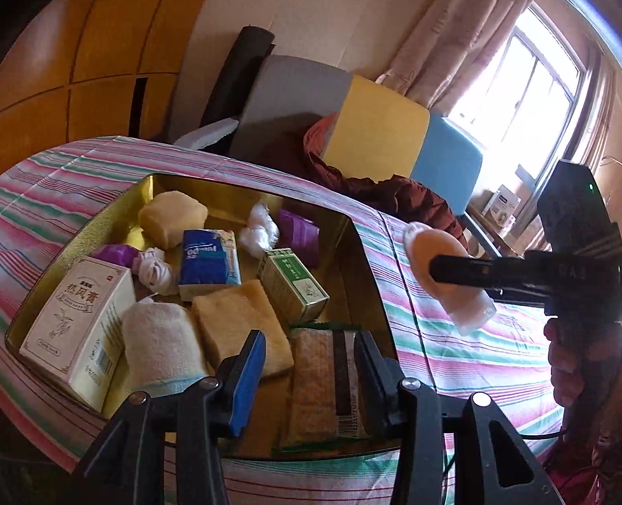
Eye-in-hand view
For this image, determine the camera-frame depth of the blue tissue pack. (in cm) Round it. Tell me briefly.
20 cm, roughly.

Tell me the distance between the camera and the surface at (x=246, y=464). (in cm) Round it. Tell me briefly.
Depth: 11 cm.

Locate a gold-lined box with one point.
(x=357, y=251)

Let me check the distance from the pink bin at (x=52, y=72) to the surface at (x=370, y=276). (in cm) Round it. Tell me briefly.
I don't see a pink bin.

